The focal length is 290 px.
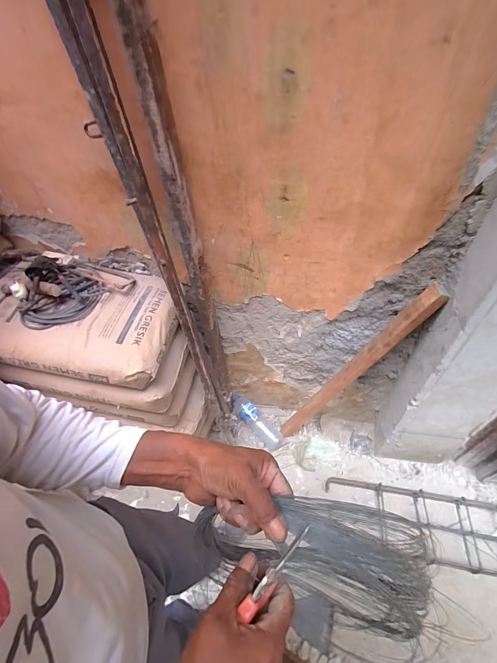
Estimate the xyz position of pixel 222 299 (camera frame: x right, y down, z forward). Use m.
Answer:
(-0.092, -0.113, 1.042)

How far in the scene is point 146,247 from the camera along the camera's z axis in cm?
93.4

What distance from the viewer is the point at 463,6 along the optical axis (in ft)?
1.440

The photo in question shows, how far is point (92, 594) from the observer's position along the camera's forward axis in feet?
0.929

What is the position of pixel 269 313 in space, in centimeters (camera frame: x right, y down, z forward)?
(7.5, -6.4, 104.2)

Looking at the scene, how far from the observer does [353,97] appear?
551 millimetres

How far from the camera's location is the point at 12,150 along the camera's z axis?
2.558ft

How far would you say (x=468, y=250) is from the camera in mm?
721

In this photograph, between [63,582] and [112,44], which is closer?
[63,582]

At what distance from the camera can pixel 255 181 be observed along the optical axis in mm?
710

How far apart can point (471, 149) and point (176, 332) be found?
85.4cm

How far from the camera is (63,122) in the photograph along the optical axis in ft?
2.250

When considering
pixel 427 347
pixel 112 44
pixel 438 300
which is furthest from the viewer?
pixel 427 347

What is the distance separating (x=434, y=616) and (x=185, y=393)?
108.7 cm

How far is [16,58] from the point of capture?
2.047 ft

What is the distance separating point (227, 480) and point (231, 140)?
0.687 meters

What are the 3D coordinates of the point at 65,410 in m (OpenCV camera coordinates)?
(-0.231, 0.099, 0.373)

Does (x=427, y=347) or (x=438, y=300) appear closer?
(x=438, y=300)

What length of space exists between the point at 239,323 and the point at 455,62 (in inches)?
33.20

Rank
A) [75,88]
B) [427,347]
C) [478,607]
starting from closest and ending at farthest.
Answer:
[75,88], [427,347], [478,607]

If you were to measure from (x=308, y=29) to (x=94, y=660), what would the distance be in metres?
0.846

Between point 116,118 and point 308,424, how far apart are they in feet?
4.386

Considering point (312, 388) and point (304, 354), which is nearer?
point (304, 354)
